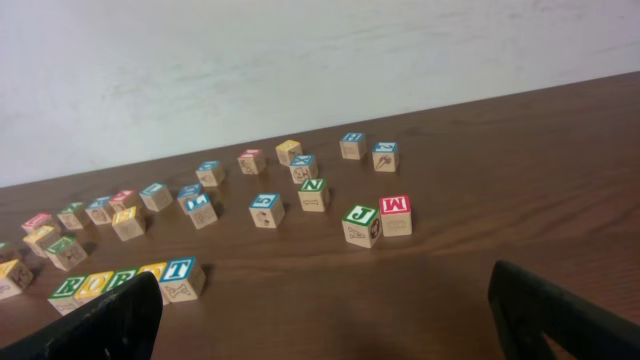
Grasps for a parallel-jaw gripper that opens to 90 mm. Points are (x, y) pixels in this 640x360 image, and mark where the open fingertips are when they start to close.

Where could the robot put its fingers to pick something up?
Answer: [[371, 154], [410, 165]]

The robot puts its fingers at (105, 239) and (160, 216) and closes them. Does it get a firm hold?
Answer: Yes

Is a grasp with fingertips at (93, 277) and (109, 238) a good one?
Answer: No

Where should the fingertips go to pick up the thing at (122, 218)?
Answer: [[113, 235], [152, 220]]

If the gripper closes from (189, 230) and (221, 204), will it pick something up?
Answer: Yes

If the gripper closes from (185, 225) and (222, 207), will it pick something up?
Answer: Yes

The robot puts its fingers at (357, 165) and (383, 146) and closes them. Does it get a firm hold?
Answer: No

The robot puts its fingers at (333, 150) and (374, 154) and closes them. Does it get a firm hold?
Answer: Yes

